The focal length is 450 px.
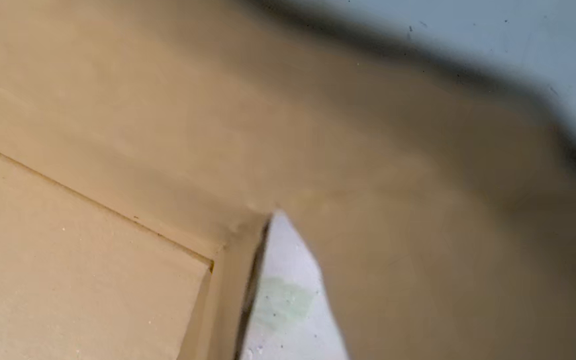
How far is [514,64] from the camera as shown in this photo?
31.4 cm

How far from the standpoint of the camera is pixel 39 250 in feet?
0.833

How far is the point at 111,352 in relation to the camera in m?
0.259

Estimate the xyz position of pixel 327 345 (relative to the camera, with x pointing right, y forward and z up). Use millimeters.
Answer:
(18, 285, -89)

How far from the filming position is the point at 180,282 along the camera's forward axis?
0.268 m

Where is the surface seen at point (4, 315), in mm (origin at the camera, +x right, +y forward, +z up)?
(-173, 248, -80)

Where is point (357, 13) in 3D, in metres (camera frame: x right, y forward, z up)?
(0.041, 0.302, 0.100)

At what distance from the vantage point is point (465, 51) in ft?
1.017

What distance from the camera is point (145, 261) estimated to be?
0.265 metres

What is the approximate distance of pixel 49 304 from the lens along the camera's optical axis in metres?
0.253

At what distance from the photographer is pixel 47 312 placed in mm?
253

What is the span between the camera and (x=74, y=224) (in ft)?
0.848
